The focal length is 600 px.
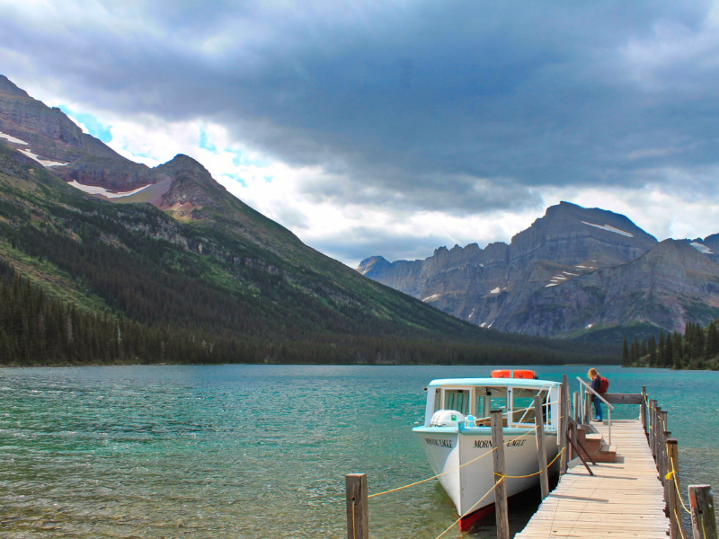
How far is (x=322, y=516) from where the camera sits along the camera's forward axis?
26.4 meters

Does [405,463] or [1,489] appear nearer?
[1,489]

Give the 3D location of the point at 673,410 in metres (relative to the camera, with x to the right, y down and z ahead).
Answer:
(38.55, 17.41, 72.58)

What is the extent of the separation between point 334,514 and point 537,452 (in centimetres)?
973

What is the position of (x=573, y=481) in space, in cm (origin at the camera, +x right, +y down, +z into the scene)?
(904, 898, 2499)

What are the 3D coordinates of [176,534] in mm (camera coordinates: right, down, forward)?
(-7212, 10496, 23584)

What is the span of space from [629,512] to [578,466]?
935 cm

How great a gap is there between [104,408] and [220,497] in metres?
42.1

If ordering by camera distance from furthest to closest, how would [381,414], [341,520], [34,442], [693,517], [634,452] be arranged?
[381,414] → [34,442] → [634,452] → [341,520] → [693,517]

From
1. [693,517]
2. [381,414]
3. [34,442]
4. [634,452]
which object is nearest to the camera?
[693,517]

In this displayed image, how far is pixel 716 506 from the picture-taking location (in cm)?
2815

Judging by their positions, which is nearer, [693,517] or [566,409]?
[693,517]

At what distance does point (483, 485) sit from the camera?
2482 cm

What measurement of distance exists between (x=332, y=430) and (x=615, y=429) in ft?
76.6

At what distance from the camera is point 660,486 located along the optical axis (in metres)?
23.8

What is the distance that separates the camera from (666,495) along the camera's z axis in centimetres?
2234

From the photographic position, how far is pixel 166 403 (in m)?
72.8

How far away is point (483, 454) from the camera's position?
80.5 feet

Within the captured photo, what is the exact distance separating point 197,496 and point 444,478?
1225 cm

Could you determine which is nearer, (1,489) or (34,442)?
(1,489)

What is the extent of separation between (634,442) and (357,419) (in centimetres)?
3134

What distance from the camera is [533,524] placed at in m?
18.8

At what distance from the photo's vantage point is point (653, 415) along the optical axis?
114ft
